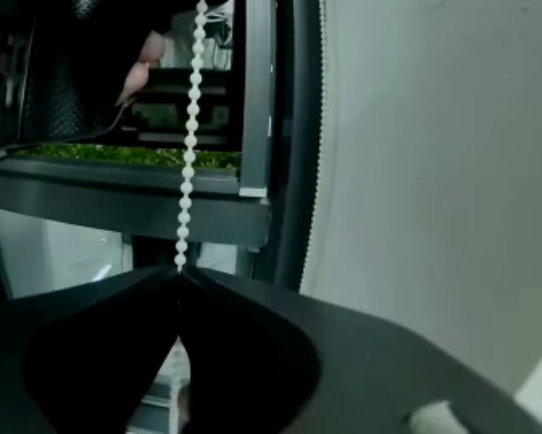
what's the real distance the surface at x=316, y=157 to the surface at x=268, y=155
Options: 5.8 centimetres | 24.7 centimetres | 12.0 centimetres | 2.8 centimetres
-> 5.8 centimetres
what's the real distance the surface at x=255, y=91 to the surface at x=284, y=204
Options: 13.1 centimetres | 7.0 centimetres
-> 13.1 centimetres
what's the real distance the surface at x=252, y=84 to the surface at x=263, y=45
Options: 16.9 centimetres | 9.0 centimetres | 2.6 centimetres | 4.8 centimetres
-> 4.8 centimetres
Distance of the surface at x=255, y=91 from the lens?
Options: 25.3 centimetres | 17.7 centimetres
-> 25.3 centimetres
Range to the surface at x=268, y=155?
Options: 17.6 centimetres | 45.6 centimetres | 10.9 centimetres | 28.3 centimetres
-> 28.3 centimetres
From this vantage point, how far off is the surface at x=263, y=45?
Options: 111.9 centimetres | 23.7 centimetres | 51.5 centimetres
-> 23.7 centimetres
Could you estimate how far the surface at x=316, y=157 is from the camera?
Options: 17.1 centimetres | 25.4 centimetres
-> 25.4 centimetres
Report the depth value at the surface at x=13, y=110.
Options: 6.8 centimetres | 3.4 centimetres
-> 6.8 centimetres
